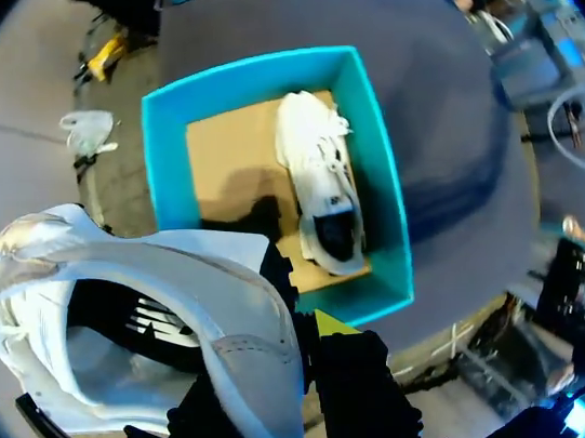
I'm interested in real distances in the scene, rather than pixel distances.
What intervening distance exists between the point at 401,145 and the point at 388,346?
1.448 ft

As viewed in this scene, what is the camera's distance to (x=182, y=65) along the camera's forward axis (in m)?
0.360

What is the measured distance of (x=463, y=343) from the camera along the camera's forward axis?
4.362 ft

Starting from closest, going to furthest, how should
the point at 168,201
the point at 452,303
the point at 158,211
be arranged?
1. the point at 158,211
2. the point at 168,201
3. the point at 452,303

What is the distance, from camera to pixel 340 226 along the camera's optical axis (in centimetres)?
35.2

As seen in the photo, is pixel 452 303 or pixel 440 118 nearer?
pixel 440 118

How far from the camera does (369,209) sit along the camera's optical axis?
0.360 metres

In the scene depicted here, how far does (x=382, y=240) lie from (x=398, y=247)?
0.168ft

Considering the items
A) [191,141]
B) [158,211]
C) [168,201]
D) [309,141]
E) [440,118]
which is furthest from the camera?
[440,118]

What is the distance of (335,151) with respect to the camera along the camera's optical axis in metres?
0.314

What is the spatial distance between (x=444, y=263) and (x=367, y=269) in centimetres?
20.4

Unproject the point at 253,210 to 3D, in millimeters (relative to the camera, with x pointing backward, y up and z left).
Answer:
(-386, 15, 66)

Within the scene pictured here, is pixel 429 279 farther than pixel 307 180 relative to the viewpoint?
Yes

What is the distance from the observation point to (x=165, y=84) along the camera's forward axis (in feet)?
1.189

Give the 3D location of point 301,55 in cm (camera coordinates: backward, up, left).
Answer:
(-24.6, 21.6, -1.1)

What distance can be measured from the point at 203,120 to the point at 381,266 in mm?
404

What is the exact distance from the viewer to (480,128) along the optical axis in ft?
1.336

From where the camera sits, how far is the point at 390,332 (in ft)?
1.412

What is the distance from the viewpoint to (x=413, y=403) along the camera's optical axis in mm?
1126

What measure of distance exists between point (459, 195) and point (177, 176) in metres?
0.559

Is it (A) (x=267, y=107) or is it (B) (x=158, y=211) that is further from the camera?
(A) (x=267, y=107)

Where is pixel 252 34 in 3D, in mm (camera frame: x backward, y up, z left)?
(-364, 394, 86)

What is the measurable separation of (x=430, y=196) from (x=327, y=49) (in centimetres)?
34.5
